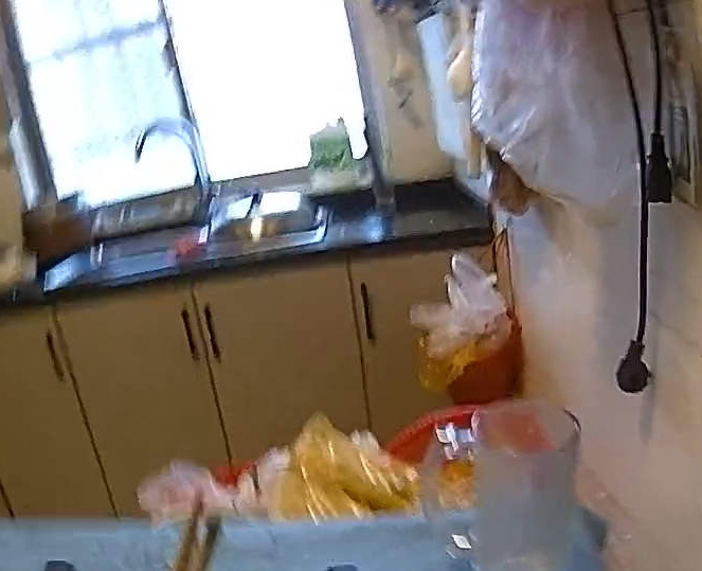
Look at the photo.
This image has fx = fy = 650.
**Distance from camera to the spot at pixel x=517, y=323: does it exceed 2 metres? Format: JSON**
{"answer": false}

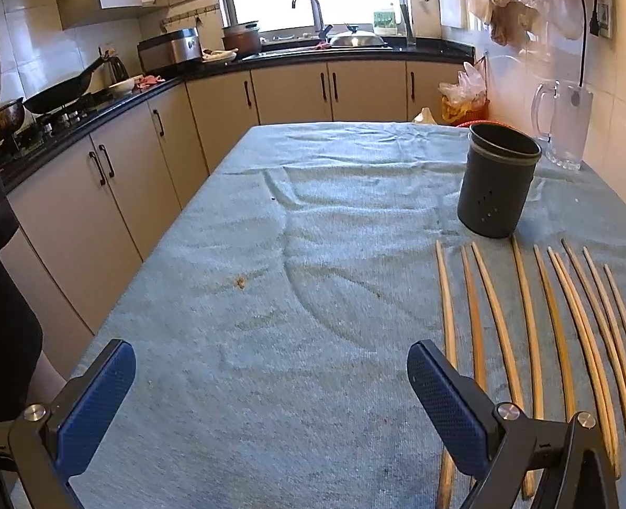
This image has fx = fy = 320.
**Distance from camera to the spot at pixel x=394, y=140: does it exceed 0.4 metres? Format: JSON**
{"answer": true}

